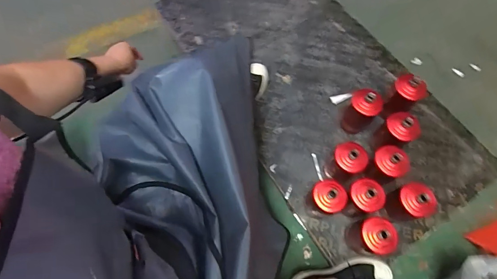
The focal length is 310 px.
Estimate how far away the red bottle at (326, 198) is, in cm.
80.3
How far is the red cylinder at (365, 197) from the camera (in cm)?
78.2
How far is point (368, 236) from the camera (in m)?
0.703
